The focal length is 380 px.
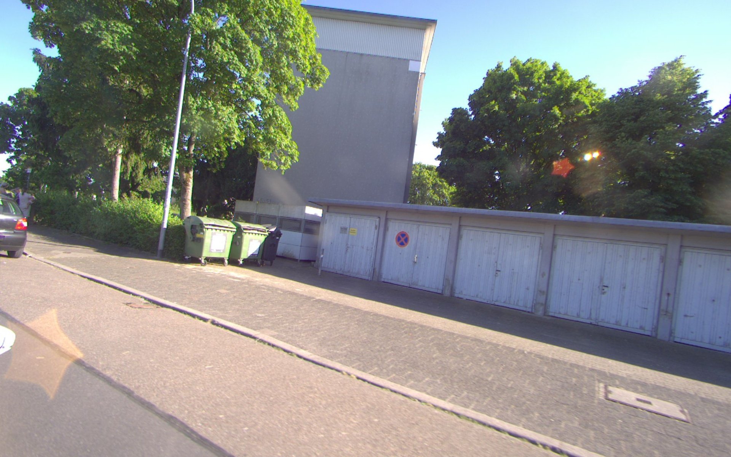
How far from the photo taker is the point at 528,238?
1128 centimetres

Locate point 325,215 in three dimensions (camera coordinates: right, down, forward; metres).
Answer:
(-1.73, -0.93, 15.52)

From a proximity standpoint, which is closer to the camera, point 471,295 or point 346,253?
point 471,295

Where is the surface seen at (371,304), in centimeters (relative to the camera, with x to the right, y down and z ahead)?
(10, 148, 876)

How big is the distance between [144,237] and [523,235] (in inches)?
479

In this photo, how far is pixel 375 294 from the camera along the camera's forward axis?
1108 centimetres

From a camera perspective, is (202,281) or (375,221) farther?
(375,221)

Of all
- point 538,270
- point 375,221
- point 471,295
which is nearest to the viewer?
point 538,270

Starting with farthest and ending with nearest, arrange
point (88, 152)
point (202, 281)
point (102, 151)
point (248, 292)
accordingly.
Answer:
1. point (102, 151)
2. point (88, 152)
3. point (202, 281)
4. point (248, 292)

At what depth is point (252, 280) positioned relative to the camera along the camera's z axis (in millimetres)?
10006

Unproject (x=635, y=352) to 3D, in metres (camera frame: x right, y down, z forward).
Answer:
(5.60, 2.29, 7.84)

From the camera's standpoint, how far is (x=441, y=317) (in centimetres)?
859

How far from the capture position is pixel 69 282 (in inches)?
289

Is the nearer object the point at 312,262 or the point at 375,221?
the point at 375,221

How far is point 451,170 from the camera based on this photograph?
22.9 metres

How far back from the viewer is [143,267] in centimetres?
1012

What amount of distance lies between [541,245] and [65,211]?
18144 millimetres

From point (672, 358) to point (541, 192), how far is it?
16.1m

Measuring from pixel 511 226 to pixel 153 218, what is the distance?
11411 mm

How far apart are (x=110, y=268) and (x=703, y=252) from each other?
1466 centimetres

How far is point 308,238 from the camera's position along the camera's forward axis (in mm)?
16446

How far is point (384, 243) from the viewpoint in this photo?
13991 mm

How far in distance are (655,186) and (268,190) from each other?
2241 cm
